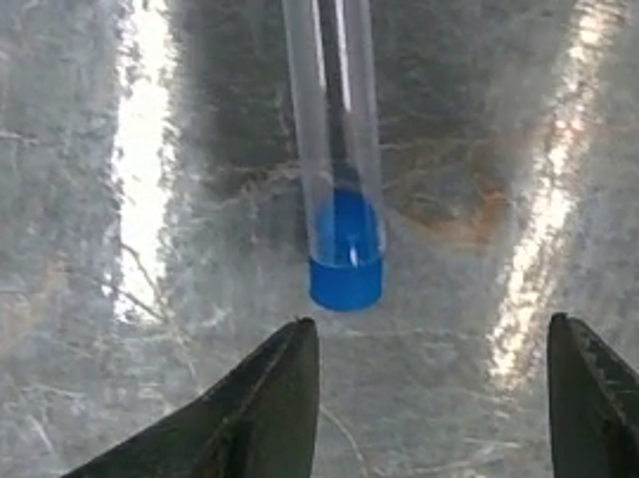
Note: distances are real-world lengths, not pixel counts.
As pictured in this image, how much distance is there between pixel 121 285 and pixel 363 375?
0.048m

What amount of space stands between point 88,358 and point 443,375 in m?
0.066

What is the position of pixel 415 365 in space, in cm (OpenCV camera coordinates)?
(1.9, 2.4, 17.8)

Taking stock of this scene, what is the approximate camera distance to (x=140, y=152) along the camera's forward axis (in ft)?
0.511

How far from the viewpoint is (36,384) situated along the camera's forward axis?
7.01 inches

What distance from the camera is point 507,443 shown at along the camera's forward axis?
18.8cm

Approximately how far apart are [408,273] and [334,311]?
1.5 centimetres

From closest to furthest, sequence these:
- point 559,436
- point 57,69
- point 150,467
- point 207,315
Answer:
point 150,467
point 559,436
point 57,69
point 207,315

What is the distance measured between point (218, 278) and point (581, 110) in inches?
2.73

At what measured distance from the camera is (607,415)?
0.098 metres

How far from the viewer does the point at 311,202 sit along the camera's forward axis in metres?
0.157

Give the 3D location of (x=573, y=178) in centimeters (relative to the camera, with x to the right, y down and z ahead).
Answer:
(4.5, -1.1, 15.9)

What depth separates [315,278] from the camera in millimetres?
157

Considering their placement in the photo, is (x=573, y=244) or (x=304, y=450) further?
(x=573, y=244)

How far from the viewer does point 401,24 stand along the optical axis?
0.477 feet

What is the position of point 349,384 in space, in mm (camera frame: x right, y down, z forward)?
(6, 28, 180)

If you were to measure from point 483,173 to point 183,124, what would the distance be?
0.051 metres

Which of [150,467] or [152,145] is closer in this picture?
[150,467]

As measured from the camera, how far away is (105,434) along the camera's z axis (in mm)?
184

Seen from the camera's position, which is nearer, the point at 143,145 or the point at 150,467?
the point at 150,467

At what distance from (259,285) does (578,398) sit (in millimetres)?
74

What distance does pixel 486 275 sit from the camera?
168 mm

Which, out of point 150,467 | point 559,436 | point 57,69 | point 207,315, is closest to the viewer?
point 150,467
